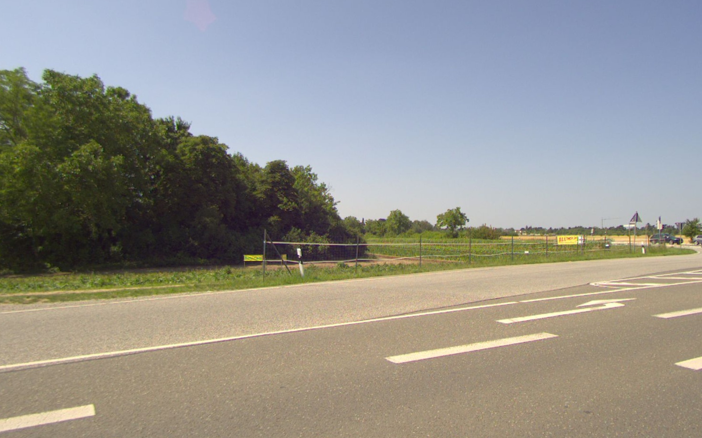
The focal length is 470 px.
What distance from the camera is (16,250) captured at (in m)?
36.5

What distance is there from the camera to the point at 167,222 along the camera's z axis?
42704 millimetres

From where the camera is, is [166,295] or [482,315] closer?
[482,315]

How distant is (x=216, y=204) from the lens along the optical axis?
46016 millimetres

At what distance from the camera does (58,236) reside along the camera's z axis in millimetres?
38148

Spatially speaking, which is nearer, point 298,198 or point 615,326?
point 615,326

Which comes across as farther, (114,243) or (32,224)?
(114,243)

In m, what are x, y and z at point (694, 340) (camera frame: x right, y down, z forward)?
(4.59, 1.57, 6.26)

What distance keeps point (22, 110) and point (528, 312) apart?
36166mm

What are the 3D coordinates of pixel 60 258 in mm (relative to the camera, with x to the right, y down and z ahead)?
(-23447, 3122, 37404)

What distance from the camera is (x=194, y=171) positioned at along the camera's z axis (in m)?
43.7

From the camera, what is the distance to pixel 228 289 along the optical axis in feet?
37.9

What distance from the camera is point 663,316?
7937 mm

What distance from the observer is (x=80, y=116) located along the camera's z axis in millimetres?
35830

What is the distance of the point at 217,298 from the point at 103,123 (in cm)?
3641

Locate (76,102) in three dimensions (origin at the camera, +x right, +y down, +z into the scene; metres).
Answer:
(-20.60, -8.41, 34.86)

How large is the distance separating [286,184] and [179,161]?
38.8 ft

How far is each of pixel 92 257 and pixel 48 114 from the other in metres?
11.7

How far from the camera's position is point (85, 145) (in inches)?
1254

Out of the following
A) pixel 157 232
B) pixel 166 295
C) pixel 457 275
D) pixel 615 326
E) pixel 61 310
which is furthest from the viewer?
pixel 157 232

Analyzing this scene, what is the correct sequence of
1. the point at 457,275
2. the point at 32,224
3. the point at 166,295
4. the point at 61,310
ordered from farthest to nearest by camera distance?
the point at 32,224
the point at 457,275
the point at 166,295
the point at 61,310

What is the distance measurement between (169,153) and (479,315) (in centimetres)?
4384

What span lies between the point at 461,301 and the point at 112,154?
30614mm
